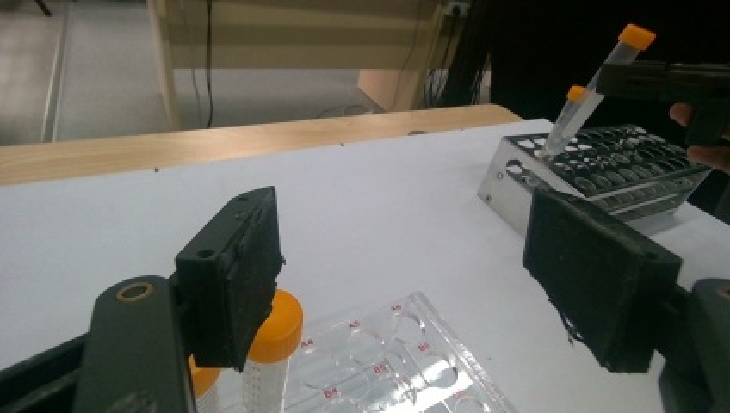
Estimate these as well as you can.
- distance from camera to point (x=379, y=367)?
- ~0.163m
- What's the depth of point (x=224, y=358) in this frame?
- ~0.071m
- Checking: how far is point (x=228, y=26) from my camera right now?
- ~1.343m
- Camera distance of point (x=594, y=246)?
- ~0.079m
- Identify whichever of point (x=50, y=188) and point (x=190, y=284) lies farther from the camera.
- point (x=50, y=188)
- distance from camera to point (x=162, y=183)?
- ~0.336m
- Between point (x=190, y=284) and point (x=594, y=246), what's the distance?
- ~0.081m
